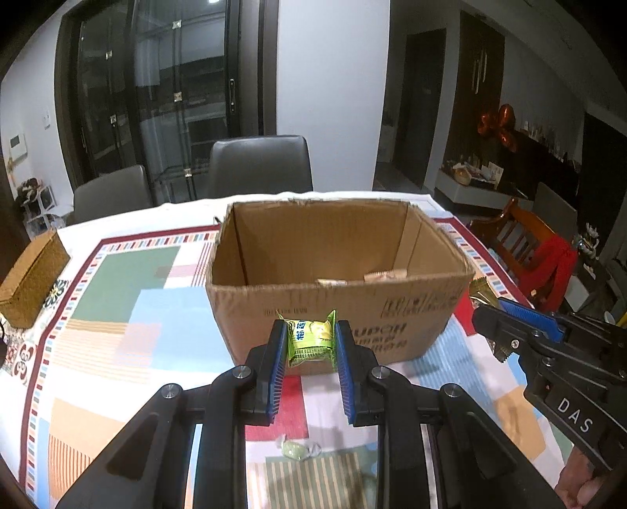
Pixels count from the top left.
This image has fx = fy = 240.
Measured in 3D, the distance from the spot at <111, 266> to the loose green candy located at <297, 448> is 50.2 centimetres.
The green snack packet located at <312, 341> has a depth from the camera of 11.2 centimetres.
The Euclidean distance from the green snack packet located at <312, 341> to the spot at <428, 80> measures 320.4 centimetres.
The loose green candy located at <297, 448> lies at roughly 19.4 centimetres from the camera.
